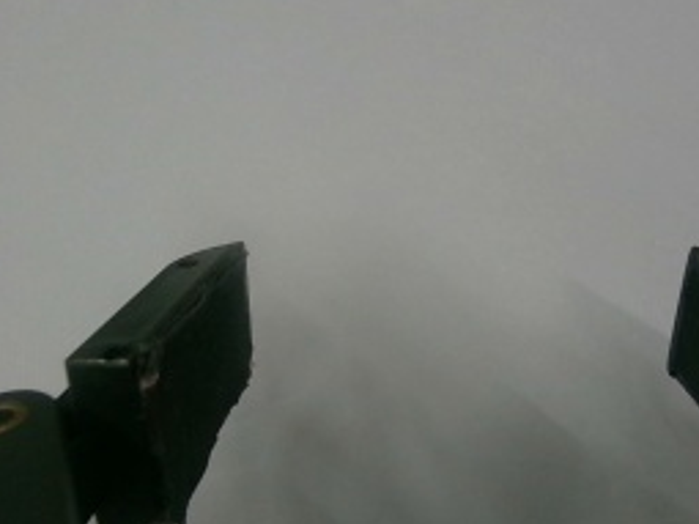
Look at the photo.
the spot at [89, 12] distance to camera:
21.4 centimeters
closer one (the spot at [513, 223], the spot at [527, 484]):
the spot at [527, 484]
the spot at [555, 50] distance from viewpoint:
21.4 centimeters
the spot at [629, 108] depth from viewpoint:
19.6 centimeters
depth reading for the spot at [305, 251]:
15.8 centimeters
